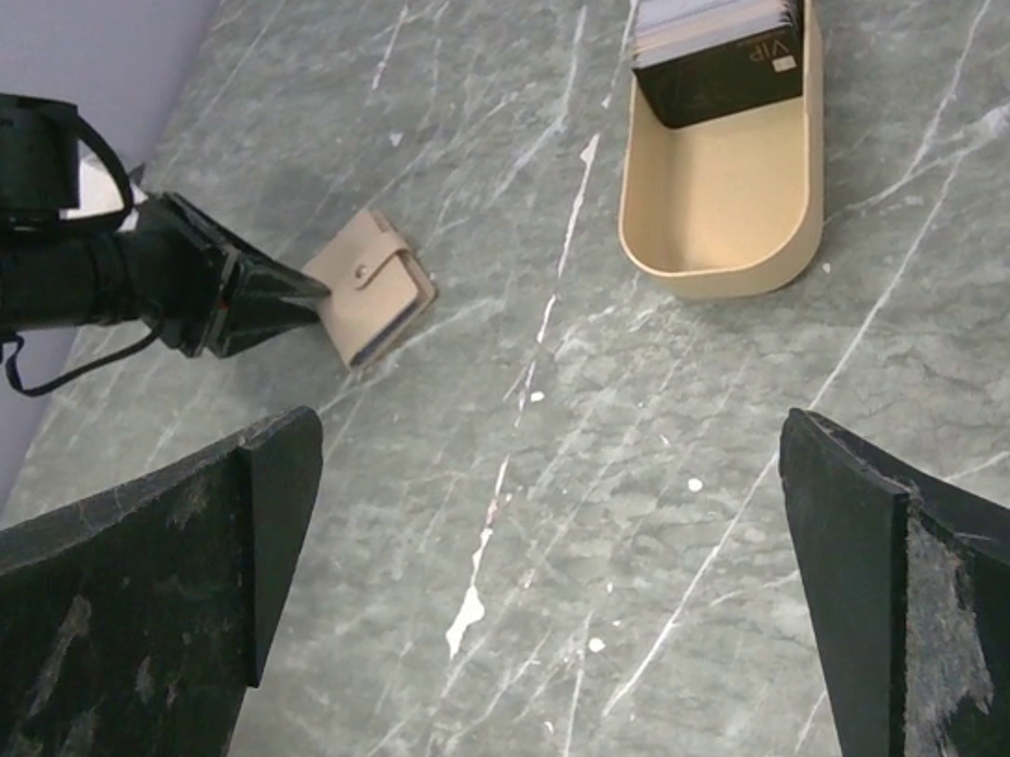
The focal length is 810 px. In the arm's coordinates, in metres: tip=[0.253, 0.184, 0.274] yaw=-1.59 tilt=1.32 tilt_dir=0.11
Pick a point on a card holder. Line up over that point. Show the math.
Card holder: at (370, 271)
Going straight down, the gripper lands at: (838, 583)
Error right in the image: about -0.287 m
Error up in the image: about 0.222 m
Image right, in the arm's axes = (cos(yaw), sin(yaw)) = (cos(-1.59), sin(-1.59)) = (-0.019, -1.000)
Image up, in the arm's axes = (-sin(yaw), cos(yaw)) = (1.000, -0.019)
Move = error right * image right + error up * image up = -0.287 * (-0.019, -1.000) + 0.222 * (1.000, -0.019) = (0.227, 0.283) m
New position = tip + move = (0.253, 0.184) + (0.227, 0.283) = (0.480, 0.467) m
Distance to move = sqrt(0.227^2 + 0.283^2) = 0.363 m
Lined up before moving (within 0.02 m)? 0.363 >= 0.02, so no
